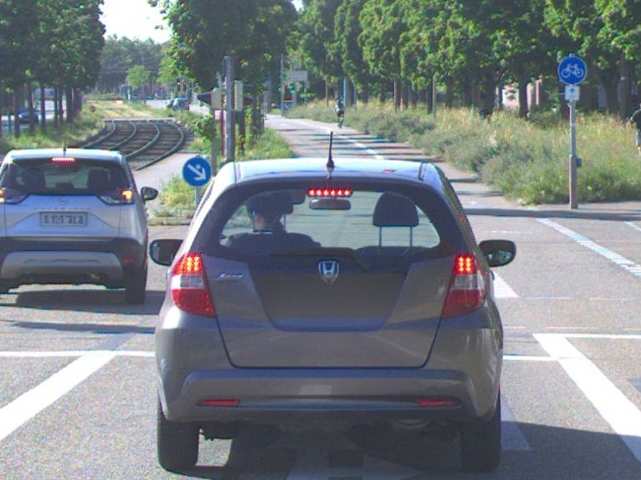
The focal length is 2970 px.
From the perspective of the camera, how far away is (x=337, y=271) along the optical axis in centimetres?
1383

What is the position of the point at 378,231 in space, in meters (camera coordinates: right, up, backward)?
(0.27, 0.04, -13.77)

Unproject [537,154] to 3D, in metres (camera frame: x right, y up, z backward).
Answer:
(5.62, 2.21, -76.79)

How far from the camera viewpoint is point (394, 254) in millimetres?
15173

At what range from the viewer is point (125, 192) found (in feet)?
97.5

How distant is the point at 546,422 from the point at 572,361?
542cm

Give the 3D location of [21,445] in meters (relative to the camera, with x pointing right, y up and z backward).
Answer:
(-1.57, -1.08, -15.68)

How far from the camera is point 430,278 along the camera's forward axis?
1374cm

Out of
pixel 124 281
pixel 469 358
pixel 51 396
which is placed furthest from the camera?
pixel 124 281

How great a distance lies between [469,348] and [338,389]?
0.63 meters

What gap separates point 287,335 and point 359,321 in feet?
1.11

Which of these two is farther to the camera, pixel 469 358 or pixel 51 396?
pixel 51 396

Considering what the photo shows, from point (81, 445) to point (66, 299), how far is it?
599 inches

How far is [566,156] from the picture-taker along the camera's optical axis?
68.8 meters

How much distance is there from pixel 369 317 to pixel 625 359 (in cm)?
923

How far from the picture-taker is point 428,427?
13.8 meters

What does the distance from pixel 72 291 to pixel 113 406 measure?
14.7 m

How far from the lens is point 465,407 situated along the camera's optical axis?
13809 millimetres

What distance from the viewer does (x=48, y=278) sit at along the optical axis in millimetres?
30318

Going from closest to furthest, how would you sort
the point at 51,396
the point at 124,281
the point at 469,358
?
1. the point at 469,358
2. the point at 51,396
3. the point at 124,281

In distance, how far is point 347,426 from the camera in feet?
45.2

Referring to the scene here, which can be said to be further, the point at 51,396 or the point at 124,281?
the point at 124,281
